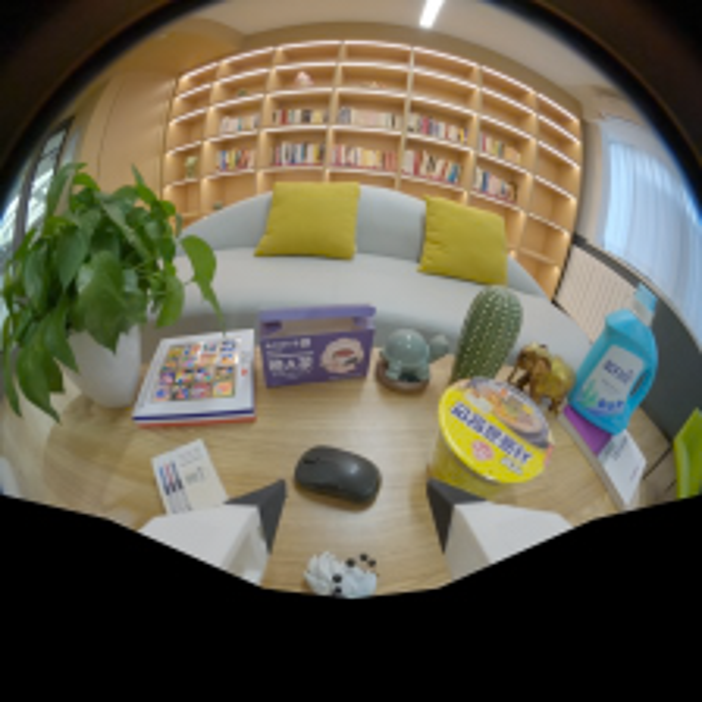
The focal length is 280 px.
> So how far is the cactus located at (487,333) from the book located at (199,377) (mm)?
Around 415 millimeters, point to point.
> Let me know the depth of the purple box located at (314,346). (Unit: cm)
37.4 centimeters or so.
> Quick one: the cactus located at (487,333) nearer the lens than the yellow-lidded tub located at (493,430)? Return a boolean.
false
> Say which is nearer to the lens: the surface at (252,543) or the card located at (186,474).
That would be the surface at (252,543).
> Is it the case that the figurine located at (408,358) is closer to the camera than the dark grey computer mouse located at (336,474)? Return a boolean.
false
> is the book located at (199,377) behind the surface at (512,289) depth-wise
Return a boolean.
false
